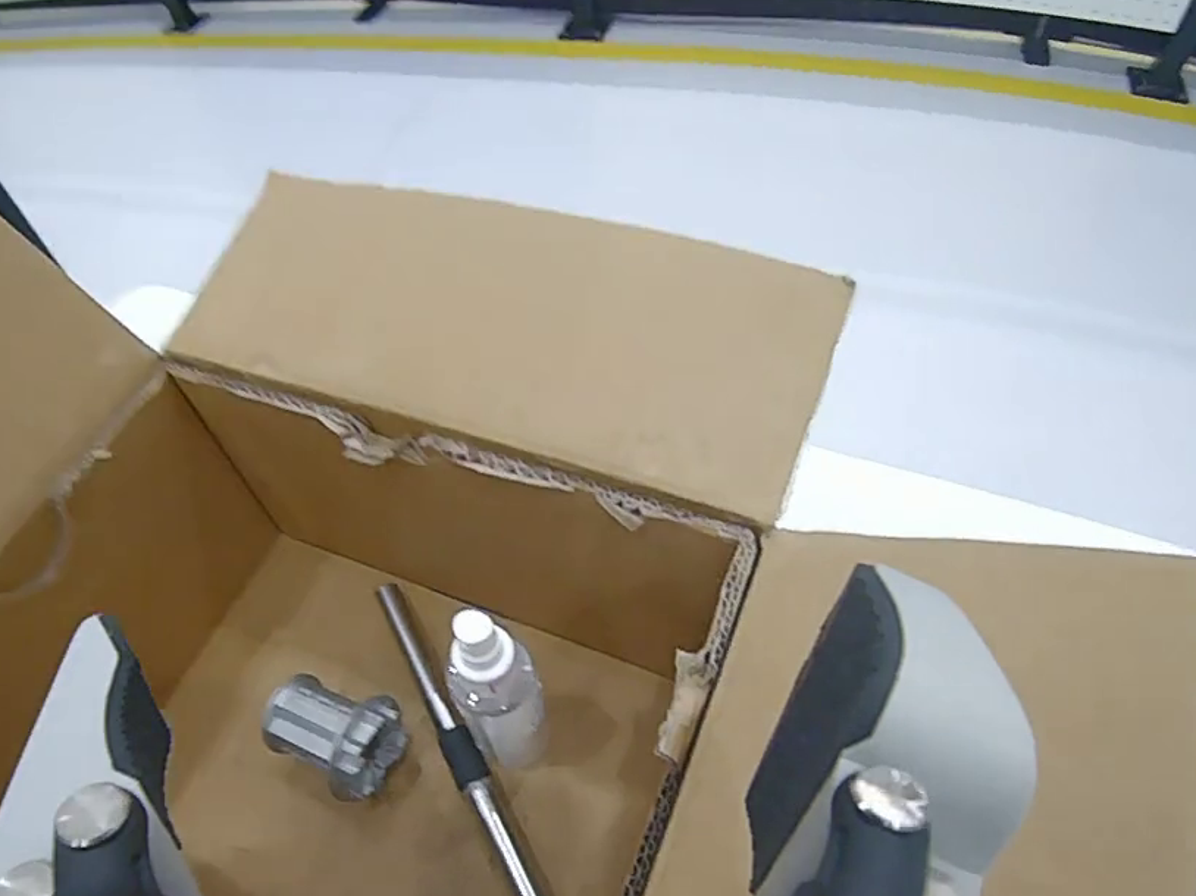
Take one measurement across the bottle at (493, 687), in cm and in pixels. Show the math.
Actual size ≈ 3.9 cm
Endpoints: (454, 703), (536, 671)
Size in pixels = √((536 - 454)² + (703 - 671)²) = 88 px
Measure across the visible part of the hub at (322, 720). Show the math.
Actual size ≈ 7.3 cm
Endpoints: (275, 690), (394, 766)
Size in pixels = √((394 - 275)² + (766 - 690)²) = 141 px
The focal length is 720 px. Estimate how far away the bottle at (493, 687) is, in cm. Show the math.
Depth = focal length · actual size / size in pixels = 720 · 3.9 / 88 = 31.9 cm
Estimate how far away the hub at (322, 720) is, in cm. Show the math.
Depth = focal length · actual size / size in pixels = 720 · 7.3 / 141 = 37.3 cm
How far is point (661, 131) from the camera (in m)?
1.74
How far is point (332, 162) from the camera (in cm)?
184.9
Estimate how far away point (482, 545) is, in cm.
37.2
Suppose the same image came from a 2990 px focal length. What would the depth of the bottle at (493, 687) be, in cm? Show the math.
Depth = focal length · actual size / size in pixels = 2990 · 3.9 / 88 = 132.5 cm
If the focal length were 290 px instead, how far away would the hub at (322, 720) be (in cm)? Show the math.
Depth = focal length · actual size / size in pixels = 290 · 7.3 / 141 = 15.0 cm
